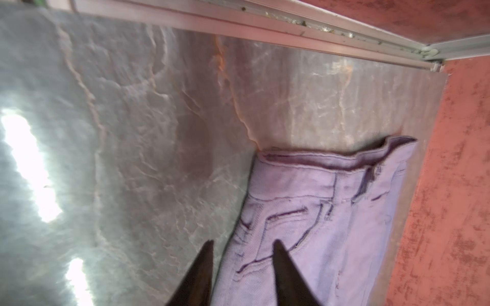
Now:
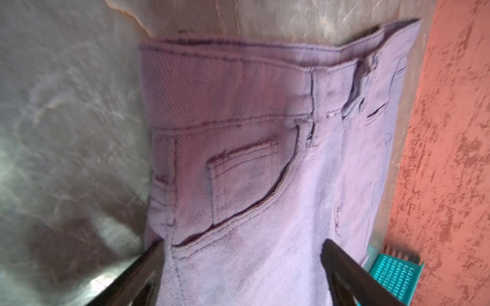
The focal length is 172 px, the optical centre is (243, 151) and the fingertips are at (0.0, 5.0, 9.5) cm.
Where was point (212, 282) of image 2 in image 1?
[243, 302]
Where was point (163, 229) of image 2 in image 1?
[235, 257]
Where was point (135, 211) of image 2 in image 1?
[222, 240]
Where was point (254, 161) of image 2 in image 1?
[290, 222]
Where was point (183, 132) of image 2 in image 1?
[265, 203]
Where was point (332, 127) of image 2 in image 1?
[344, 209]
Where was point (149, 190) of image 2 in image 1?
[233, 229]
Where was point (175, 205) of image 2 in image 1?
[247, 243]
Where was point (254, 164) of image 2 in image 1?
[289, 224]
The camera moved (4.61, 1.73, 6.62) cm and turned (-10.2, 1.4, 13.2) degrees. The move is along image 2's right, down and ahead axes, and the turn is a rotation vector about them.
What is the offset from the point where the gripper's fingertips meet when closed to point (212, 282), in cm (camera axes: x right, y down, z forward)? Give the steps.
Match in image 1: (243, 302)
Lens distortion: small
With the camera's turn undone = (243, 302) rotated by (10.2, -1.4, -13.2) degrees = (266, 252)
Shift in x = 266 - 212 = 54 px
Pixels from centre = 266 - 243 = 23 px
Depth = (focal length * move right - pixels from centre * move ahead) / shift = (172 * 4.61 - 23 * 6.62) / 54 = (792.92 - 152.26) / 54 = 640.66 / 54 = 11.9 cm
Right of the camera ≈ -2.1 cm
Down from the camera ≈ 8.5 cm
From the fingertips = (right, down, depth) - fingertips = (-2.1, 8.5, 11.9) - (0.0, 5.0, 9.5) = (-2.1, 3.5, 2.4) cm
Between the fingers? no
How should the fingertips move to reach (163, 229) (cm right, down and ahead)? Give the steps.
Match in image 1: (235, 257)
Lens distortion: small
With the camera's turn undone = (235, 257) rotated by (10.2, -1.4, -13.2) degrees = (251, 218)
Shift in x = 251 - 163 = 88 px
Pixels from centre = 251 - 243 = 8 px
Depth = (focal length * move right - pixels from centre * move ahead) / shift = (172 * 4.61 - 8 * 6.62) / 88 = (792.92 - 52.96) / 88 = 739.96 / 88 = 8.4 cm
Right of the camera ≈ -3.9 cm
Down from the camera ≈ 3.6 cm
From the fingertips = (right, down, depth) - fingertips = (-3.9, 3.6, 8.4) - (0.0, 5.0, 9.5) = (-3.9, -1.4, -1.1) cm
Between the fingers? no
